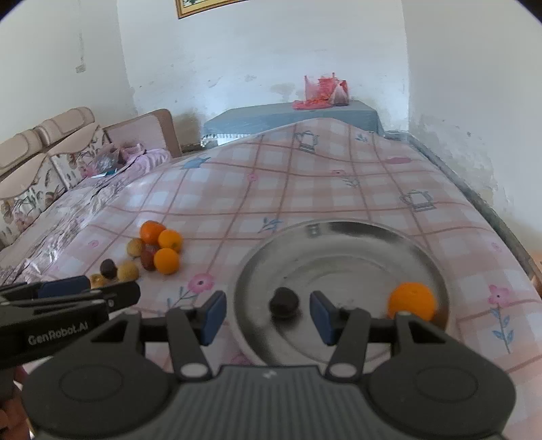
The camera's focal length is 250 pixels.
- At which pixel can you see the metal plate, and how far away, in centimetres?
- (417, 250), 23.3 centimetres
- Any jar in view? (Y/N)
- N
